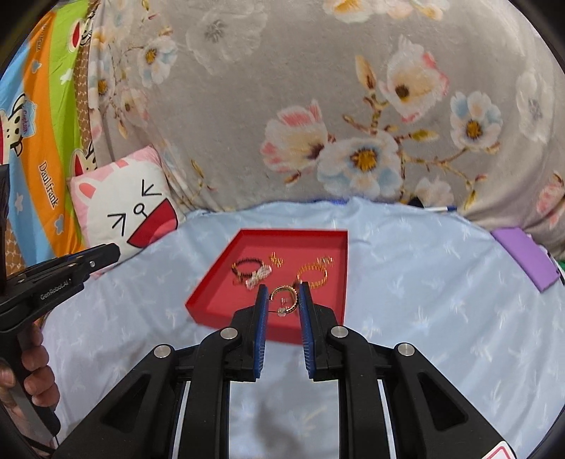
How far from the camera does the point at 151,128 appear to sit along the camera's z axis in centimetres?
55.9

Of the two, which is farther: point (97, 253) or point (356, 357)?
point (97, 253)

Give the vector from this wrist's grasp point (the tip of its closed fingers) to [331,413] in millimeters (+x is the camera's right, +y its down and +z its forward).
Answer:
(54, 171, 61)

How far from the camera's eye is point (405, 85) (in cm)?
33.3

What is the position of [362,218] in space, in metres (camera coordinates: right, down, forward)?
(0.185, -0.044, 0.493)

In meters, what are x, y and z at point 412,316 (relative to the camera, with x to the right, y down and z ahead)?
(0.203, 0.124, 0.287)

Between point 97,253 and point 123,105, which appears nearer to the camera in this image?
point 97,253

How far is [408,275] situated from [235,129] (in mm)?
525

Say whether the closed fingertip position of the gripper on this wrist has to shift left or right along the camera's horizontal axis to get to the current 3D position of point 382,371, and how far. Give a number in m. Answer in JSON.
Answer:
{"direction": "right", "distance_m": 0.036}

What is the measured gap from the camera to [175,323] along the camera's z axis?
339 millimetres

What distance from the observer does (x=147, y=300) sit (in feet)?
1.285

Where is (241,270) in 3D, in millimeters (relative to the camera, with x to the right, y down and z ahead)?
(-88, 69, 450)

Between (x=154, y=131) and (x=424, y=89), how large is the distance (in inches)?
30.53

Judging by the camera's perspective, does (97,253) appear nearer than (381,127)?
Yes

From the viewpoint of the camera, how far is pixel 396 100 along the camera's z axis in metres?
0.365

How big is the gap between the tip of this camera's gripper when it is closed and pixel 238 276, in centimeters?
31.4

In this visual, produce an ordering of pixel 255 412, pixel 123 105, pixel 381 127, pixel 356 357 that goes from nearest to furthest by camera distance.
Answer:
pixel 356 357 → pixel 255 412 → pixel 381 127 → pixel 123 105

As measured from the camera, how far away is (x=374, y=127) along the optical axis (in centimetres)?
42.3

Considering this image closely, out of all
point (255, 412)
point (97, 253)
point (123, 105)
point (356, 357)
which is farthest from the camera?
point (123, 105)

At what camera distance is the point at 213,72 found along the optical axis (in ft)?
1.325

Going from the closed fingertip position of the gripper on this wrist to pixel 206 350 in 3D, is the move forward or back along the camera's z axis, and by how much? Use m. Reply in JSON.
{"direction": "back", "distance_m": 0.063}

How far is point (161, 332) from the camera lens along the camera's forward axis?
32.1 centimetres

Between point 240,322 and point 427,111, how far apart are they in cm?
53.9

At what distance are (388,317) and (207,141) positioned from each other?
599 mm

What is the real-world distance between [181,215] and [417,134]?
0.728m

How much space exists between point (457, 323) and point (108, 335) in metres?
0.641

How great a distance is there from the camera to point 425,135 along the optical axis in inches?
15.52
